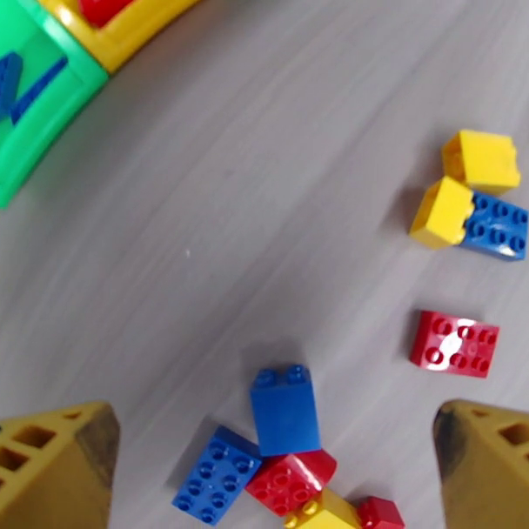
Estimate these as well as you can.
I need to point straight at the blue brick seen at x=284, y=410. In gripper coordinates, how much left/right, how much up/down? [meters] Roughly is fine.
0.01 m to the right, 0.06 m down.

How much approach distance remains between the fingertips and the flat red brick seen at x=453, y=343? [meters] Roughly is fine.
0.08 m.

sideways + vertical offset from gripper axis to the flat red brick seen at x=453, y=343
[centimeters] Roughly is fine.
10 cm to the right, 4 cm down.

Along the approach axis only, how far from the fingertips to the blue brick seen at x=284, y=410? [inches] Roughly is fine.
2 in.

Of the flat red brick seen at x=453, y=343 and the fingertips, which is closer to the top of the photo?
The flat red brick seen at x=453, y=343.

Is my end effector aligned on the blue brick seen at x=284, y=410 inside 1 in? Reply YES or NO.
NO.

